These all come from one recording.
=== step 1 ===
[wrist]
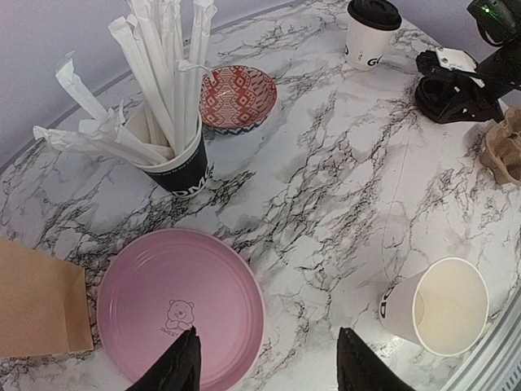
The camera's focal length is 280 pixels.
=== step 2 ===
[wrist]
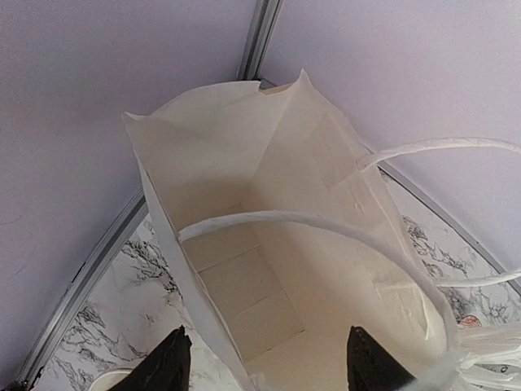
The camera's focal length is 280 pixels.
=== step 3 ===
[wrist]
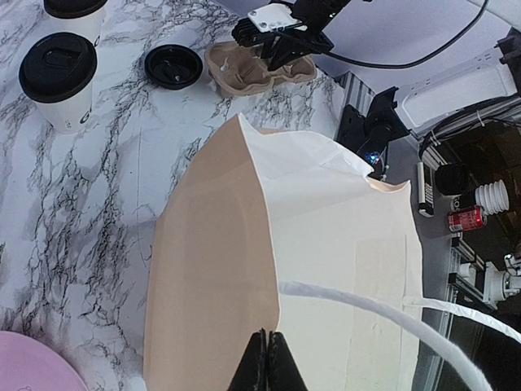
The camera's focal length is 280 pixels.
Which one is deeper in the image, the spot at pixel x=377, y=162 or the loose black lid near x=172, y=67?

The spot at pixel x=377, y=162, it's more distant.

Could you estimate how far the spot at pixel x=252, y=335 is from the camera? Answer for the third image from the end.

Maybe 27.3 cm.

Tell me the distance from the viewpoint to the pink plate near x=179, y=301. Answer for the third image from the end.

Approximately 29.2 cm.

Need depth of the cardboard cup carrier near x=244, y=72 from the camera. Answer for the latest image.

The depth is 42.0 cm.

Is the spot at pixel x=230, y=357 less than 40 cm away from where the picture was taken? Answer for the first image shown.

yes

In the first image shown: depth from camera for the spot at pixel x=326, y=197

34.3 cm or so.

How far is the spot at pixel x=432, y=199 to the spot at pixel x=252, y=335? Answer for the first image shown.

29.8 cm

